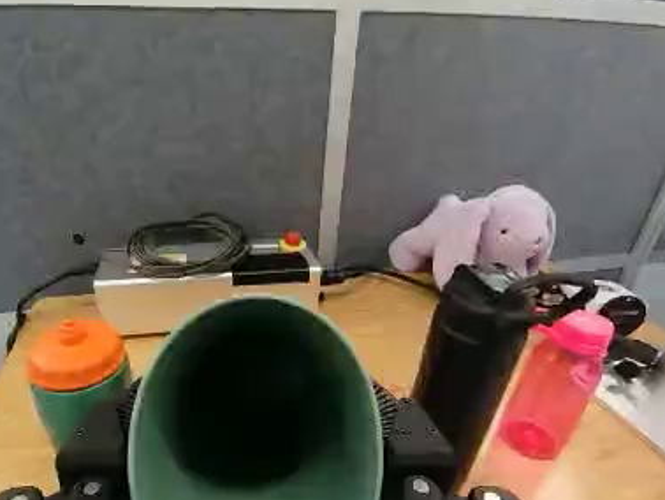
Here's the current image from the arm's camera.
Question: Identify the one closer to the camera: the plush toy @ <489, 231> or the pink bottle @ <553, 388>.
Answer: the pink bottle

Question: For this image, is the metal box @ <189, 296> less than 10 inches away from the camera?
Answer: no

Question: nearer the camera? point <67, 284> or the black bottle @ <472, 367>
Answer: the black bottle @ <472, 367>

Question: what depth is point <542, 73> at
Answer: 37.2 inches

Question: Which is the far one, point <493, 88> or point <653, 233>?
Answer: point <653, 233>

Question: Find which of point <80, 270> and point <569, 206> lies farther from the camera.
Answer: point <569, 206>

Question: Estimate the distance from the camera to point <416, 354>.
Answer: 26.3 inches

